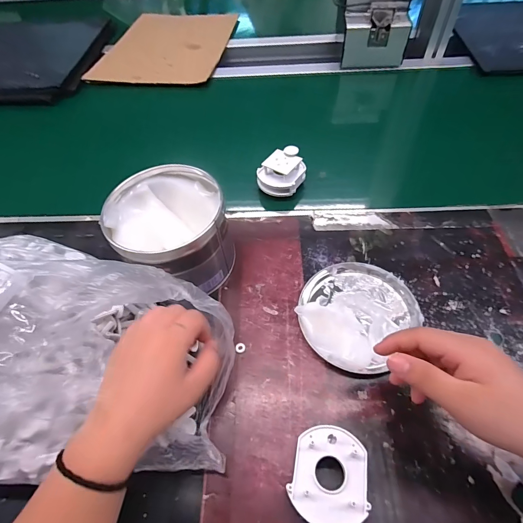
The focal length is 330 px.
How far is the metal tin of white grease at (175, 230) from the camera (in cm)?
39.7
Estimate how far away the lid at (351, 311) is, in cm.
36.5
